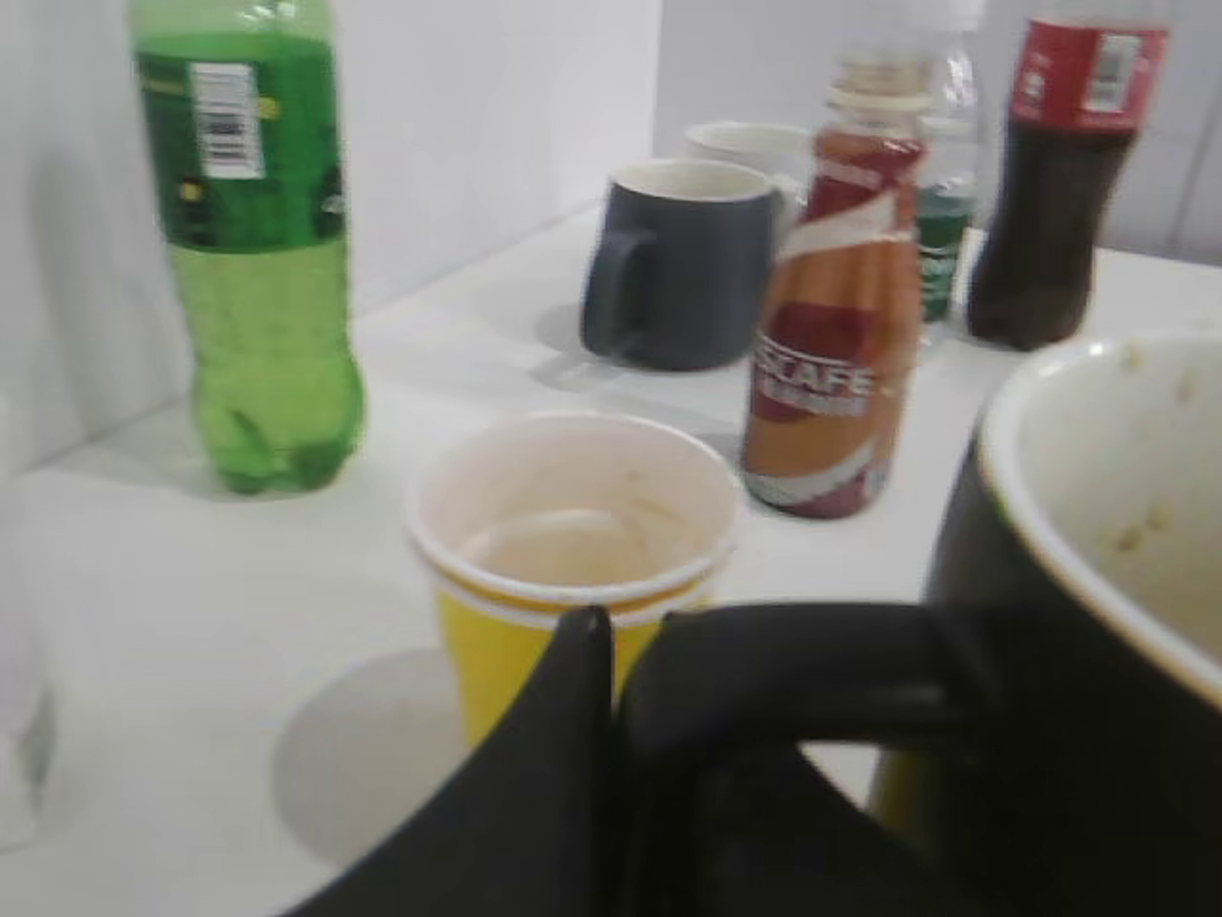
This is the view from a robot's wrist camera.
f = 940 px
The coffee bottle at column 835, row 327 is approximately 4.8 cm in width.
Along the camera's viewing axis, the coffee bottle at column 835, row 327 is 30.9 cm out.
